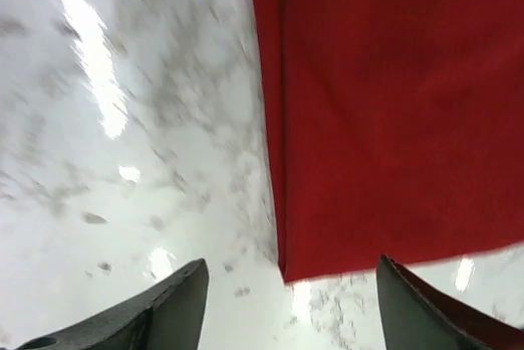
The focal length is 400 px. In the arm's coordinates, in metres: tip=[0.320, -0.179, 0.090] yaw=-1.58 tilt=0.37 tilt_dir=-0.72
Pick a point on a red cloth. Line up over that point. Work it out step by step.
Red cloth: pixel (437, 103)
Spot straight below the gripper: (255, 170)
Offset right in the image ≈ 0.100 m
Offset up in the image ≈ 0.030 m
Image right, in the arm's axes = (cos(yaw), sin(yaw)) = (cos(-1.58), sin(-1.58)) = (-0.009, -1.000)
Image up, in the arm's axes = (-sin(yaw), cos(yaw)) = (1.000, -0.009)
Move = offset right × image right + offset up × image up = 0.100 × (-0.009, -1.000) + 0.030 × (1.000, -0.009) = (0.029, -0.100) m
New position = tip + move = (0.320, -0.179) + (0.029, -0.100) = (0.349, -0.279) m
Length of the move = √(0.029² + (-0.100)²) = 0.104 m
Already lined up (within 0.02 m)? 0.104 ≥ 0.02, so no
